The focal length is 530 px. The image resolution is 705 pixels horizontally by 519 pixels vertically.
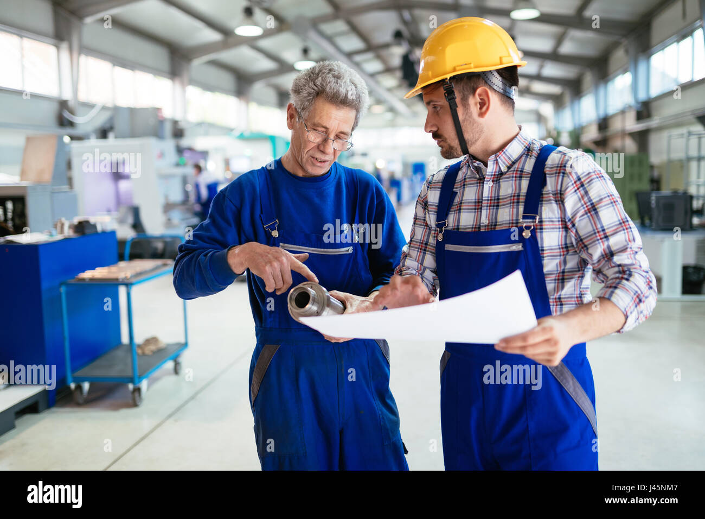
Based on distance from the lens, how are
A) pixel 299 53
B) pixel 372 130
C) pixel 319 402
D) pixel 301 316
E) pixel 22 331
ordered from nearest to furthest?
pixel 301 316 → pixel 319 402 → pixel 22 331 → pixel 299 53 → pixel 372 130

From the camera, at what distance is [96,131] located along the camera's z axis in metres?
11.4

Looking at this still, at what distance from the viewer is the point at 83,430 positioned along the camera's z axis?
3611 millimetres

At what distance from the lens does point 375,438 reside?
164 cm

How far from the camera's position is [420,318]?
3.37ft

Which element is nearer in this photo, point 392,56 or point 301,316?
point 301,316

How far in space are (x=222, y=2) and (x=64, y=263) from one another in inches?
453

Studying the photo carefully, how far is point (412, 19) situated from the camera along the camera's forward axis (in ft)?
57.4

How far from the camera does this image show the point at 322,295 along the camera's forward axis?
1.31 m

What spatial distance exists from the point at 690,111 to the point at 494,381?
11656 millimetres

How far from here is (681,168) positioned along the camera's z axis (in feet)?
41.0

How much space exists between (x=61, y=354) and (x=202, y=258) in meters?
3.19

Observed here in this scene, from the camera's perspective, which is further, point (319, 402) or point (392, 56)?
point (392, 56)

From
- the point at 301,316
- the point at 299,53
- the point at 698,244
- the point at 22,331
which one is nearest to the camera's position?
the point at 301,316

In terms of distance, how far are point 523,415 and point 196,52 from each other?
17.1 m

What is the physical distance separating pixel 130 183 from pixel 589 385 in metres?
9.94

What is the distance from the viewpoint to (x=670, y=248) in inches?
277

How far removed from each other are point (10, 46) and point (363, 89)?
12.3 meters

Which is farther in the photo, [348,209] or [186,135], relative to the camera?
[186,135]

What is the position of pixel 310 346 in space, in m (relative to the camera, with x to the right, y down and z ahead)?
(-0.13, 0.26, 1.61)

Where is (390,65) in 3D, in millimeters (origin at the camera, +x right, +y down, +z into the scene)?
(1703, -8738, 23812)

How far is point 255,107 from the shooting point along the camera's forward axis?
2192 centimetres

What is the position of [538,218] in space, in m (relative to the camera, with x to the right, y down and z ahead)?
(0.46, -0.10, 1.30)
